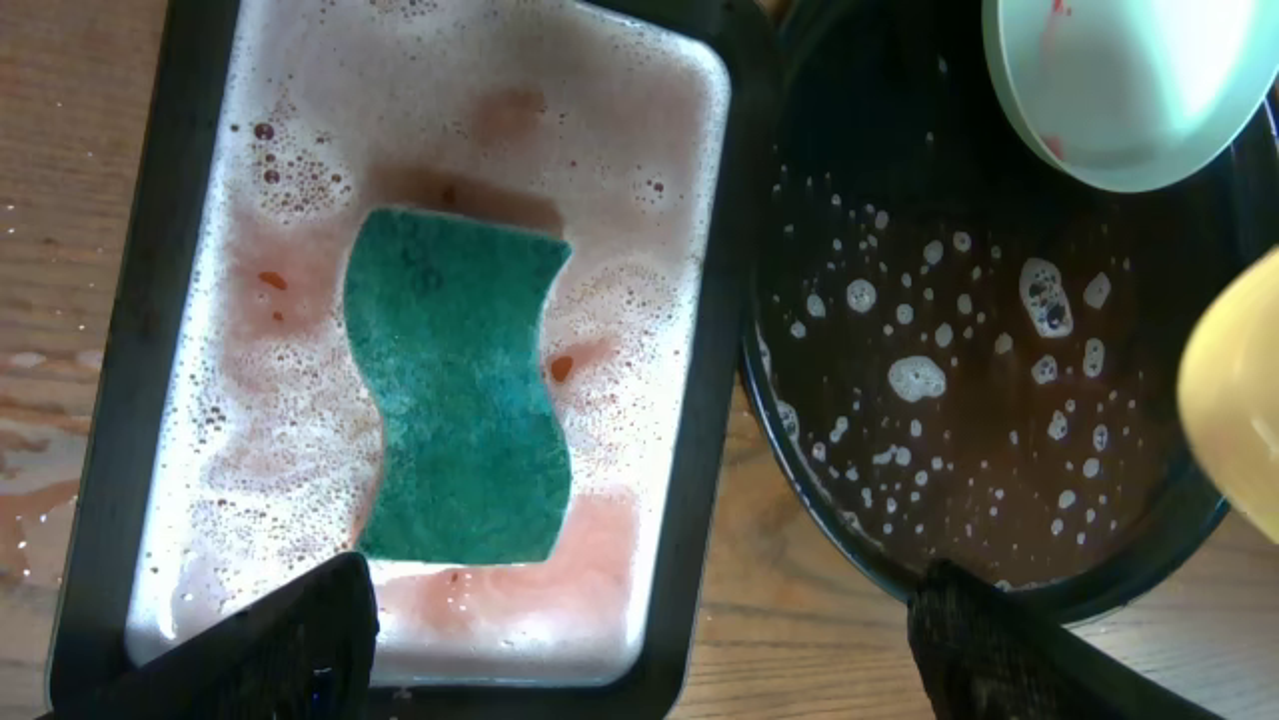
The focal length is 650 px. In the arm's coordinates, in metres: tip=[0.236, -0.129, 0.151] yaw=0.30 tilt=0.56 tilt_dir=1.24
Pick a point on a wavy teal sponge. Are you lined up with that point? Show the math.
Wavy teal sponge: pixel (460, 391)
Where the gripper would land: (504, 453)
Error right in the image ≈ -0.014 m
Error up in the image ≈ 0.021 m
Image right, in the arm's axes = (cos(yaw), sin(yaw)) = (cos(0.30), sin(0.30)) = (0.955, 0.296)
Image up, in the arm's axes = (-sin(yaw), cos(yaw)) = (-0.296, 0.955)
Move = error right * image right + error up * image up = -0.014 * (0.955, 0.296) + 0.021 * (-0.296, 0.955) = (-0.020, 0.016) m
Target = tip + move = (0.236, -0.129) + (-0.020, 0.016) = (0.216, -0.113) m
Distance to move = sqrt((-0.020)^2 + 0.016^2) = 0.026 m
Lined up (within 0.02 m)? 0.026 >= 0.02, so no
